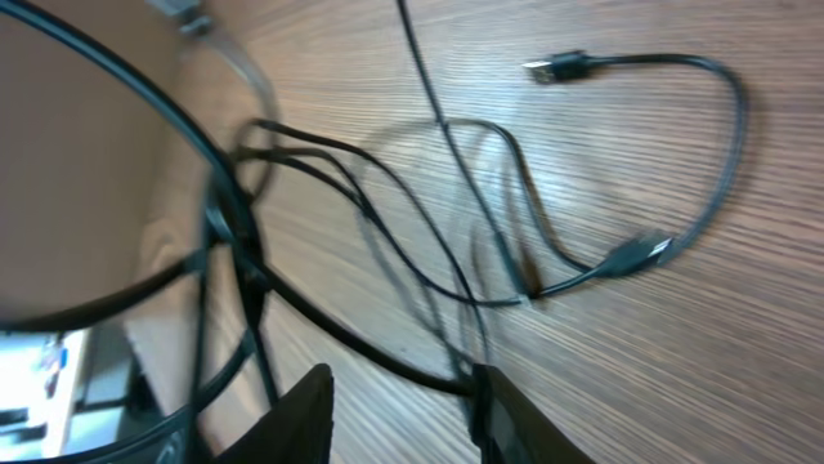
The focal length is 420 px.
The estimated depth of the small plug seen at (636, 255) from the camera is 18.2 centimeters.
The side offset from the fingertips to the small plug seen at (636, 255) works out to 10.0 centimeters to the right.
